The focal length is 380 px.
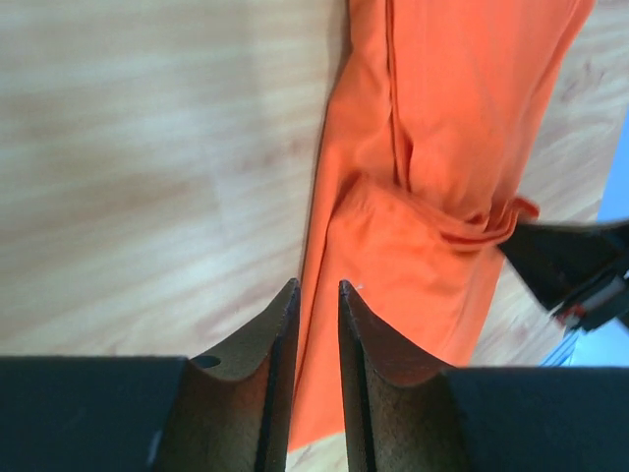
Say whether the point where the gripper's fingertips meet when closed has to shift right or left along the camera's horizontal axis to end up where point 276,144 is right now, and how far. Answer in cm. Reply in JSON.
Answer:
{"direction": "left", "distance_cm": 2.1}

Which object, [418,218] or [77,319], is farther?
[418,218]

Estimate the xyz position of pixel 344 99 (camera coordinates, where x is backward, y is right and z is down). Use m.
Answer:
(-0.194, 0.012, -0.070)

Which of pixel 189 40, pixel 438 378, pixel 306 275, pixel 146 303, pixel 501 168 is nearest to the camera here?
pixel 438 378

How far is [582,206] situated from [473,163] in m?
0.321

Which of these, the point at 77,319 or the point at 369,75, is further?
the point at 369,75

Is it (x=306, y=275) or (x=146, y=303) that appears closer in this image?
(x=146, y=303)

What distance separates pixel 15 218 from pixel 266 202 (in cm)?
10.4

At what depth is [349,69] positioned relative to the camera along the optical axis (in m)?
0.190

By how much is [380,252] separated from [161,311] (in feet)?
0.456

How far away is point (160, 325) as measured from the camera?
186 millimetres

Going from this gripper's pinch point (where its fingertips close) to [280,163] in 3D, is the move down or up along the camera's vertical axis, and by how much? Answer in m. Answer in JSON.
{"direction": "up", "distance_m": 0.059}

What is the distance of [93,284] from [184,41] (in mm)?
107

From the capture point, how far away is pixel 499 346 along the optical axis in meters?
0.477

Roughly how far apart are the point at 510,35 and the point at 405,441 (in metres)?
0.273

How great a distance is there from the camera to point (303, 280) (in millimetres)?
230

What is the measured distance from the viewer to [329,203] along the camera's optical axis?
0.213 meters

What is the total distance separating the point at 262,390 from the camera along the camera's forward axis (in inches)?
2.22

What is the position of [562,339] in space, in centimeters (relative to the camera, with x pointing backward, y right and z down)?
(-64.6, 41.1, 17.2)

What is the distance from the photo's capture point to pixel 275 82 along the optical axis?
180 millimetres

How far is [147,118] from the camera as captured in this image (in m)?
0.152

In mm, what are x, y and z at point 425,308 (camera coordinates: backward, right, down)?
(-290, 78, 52)

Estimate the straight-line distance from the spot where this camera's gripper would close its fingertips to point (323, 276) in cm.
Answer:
8.3

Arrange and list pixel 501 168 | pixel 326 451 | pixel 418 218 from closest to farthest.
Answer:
pixel 418 218
pixel 501 168
pixel 326 451

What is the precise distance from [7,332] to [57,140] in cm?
7.8

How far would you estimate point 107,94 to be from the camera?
14.1 cm

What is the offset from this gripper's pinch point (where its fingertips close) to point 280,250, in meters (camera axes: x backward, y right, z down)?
(-0.066, -0.022, -0.014)
